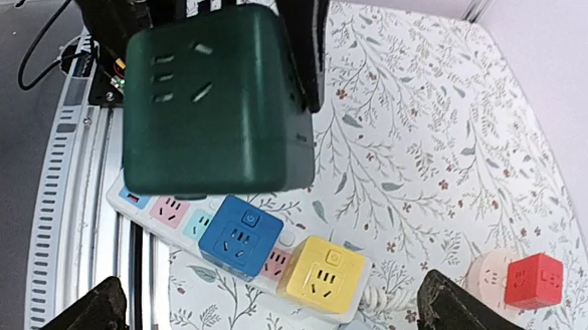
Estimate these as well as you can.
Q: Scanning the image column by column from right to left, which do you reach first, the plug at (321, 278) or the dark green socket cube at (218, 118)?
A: the plug
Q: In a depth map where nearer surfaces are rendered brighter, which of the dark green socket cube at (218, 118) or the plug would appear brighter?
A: the dark green socket cube
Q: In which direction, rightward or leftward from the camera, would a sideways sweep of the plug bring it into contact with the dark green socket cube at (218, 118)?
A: leftward
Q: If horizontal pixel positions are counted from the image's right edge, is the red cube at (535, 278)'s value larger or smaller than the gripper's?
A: smaller
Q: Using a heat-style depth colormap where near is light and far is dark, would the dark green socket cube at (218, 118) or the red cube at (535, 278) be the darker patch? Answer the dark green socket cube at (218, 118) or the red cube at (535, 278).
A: the red cube
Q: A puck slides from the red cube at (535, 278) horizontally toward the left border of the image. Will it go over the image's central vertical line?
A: yes
